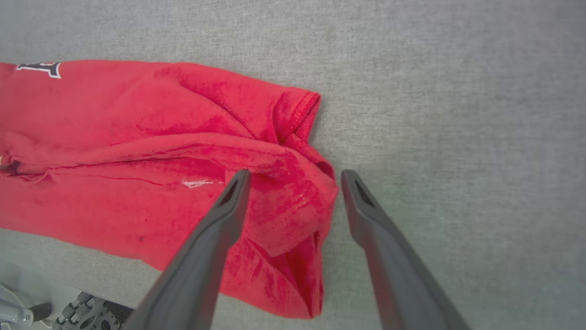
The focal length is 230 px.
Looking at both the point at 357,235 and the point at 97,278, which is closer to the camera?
the point at 357,235

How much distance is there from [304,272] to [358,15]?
0.152 meters

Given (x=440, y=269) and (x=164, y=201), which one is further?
(x=164, y=201)

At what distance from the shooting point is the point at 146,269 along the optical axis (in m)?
0.168

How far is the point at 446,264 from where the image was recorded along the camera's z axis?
118 millimetres

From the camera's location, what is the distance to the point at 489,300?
11.4cm

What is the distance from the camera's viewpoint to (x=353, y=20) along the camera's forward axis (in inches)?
5.20

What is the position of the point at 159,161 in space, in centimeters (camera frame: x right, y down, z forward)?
(-8.8, -0.3, 15.1)

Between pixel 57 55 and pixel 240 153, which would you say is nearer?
pixel 240 153

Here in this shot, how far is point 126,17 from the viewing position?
177mm

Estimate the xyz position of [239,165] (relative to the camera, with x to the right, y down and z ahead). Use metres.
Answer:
(-0.031, 0.000, 0.132)

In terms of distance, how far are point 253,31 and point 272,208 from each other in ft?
0.372

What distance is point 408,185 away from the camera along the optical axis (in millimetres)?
122

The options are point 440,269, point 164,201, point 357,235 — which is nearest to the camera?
point 357,235

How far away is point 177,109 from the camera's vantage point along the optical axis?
0.461 feet

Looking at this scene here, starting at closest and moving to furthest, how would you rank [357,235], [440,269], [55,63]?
[357,235], [440,269], [55,63]

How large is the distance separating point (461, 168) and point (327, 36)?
105 millimetres

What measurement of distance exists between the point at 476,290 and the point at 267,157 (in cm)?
13.0

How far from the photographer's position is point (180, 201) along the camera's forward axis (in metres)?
0.148

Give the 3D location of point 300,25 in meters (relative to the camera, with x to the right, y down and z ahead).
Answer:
(0.005, -0.086, 0.139)

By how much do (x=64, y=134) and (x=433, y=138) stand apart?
26.0cm

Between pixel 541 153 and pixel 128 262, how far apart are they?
0.269 meters

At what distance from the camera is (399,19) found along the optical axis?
0.415 feet
